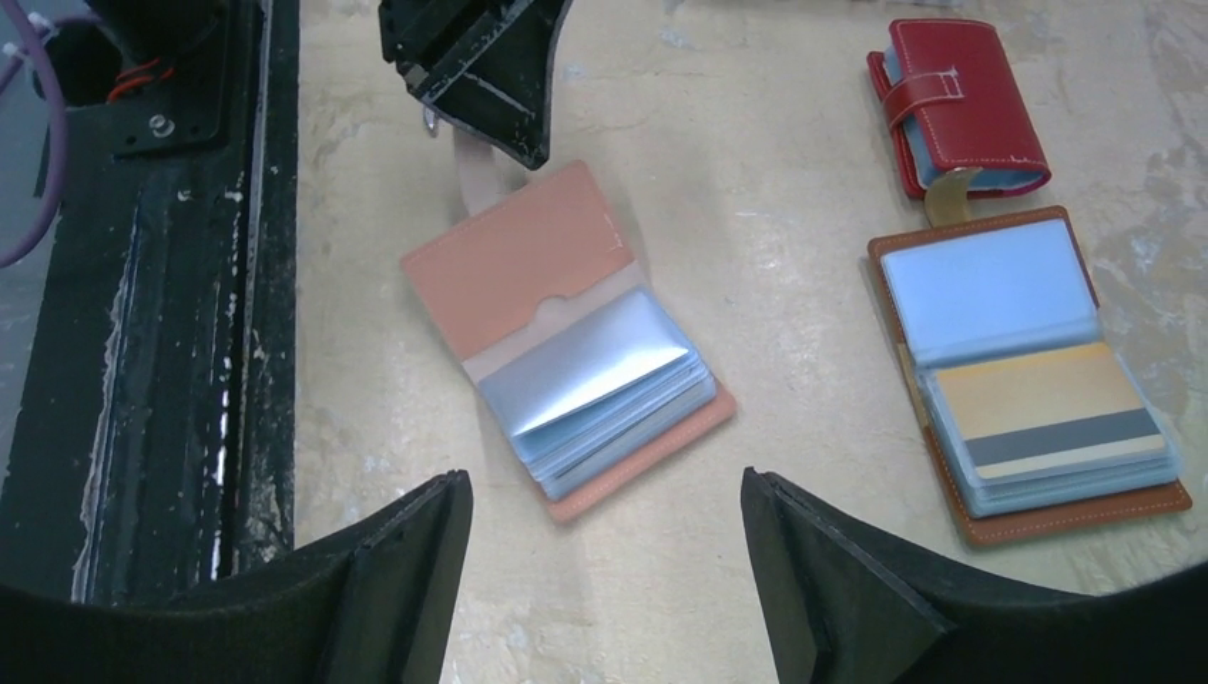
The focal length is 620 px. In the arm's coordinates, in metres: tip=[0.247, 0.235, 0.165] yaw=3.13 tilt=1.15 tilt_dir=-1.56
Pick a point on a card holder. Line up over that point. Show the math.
Card holder: at (957, 120)
Spot straight below the gripper: (628, 515)
Offset right in the image ≈ 0.178 m
Offset up in the image ≈ 0.198 m
Image right, in the arm's axes = (cos(yaw), sin(yaw)) = (cos(3.13), sin(3.13)) = (-1.000, 0.012)
Image up, in the arm's axes = (-sin(yaw), cos(yaw)) = (-0.012, -1.000)
Move = offset right · image right + offset up · image up = 0.178 · (-1.000, 0.012) + 0.198 · (-0.012, -1.000) = (-0.180, -0.196) m
Target = tip + move = (0.247, 0.235) + (-0.180, -0.196) = (0.067, 0.039) m
Distance to move = √((-0.180)² + (-0.196)²) = 0.266 m
Lined up to begin with (within 0.02 m)? 0.266 ≥ 0.02, so no
